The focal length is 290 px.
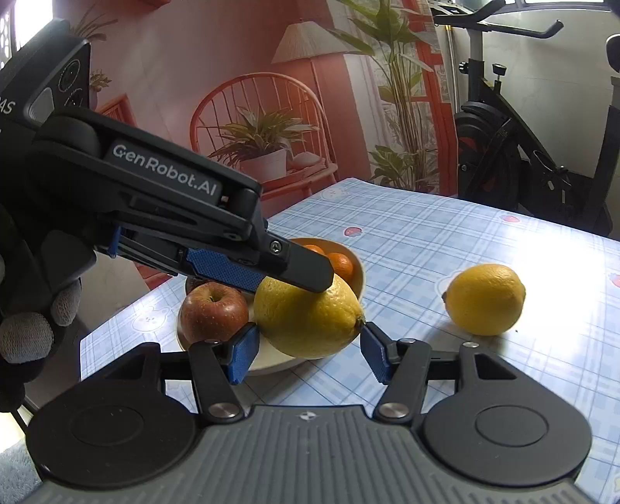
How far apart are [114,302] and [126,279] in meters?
0.15

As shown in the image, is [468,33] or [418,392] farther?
[468,33]

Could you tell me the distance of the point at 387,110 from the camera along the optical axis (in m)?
0.78

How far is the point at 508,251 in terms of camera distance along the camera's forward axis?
0.25 metres

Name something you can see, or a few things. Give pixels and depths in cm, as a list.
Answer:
- red apple (213, 310): 20.4 cm

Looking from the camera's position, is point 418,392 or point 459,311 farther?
point 459,311

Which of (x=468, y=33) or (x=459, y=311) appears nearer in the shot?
(x=459, y=311)

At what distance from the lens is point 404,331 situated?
20.3cm

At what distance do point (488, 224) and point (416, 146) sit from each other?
649 mm

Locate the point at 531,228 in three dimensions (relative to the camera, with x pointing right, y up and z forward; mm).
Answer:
(264, 31, 268)

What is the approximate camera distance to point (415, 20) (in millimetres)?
650

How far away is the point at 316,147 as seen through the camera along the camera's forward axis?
0.78 meters

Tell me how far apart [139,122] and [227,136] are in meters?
0.25

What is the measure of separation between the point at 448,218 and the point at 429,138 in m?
0.66

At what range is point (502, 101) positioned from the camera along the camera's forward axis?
27.06 inches

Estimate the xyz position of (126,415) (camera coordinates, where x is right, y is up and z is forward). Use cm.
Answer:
(-3.9, -3.5, 4.8)

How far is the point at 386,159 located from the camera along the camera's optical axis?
846 mm

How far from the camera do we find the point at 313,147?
77.7 centimetres
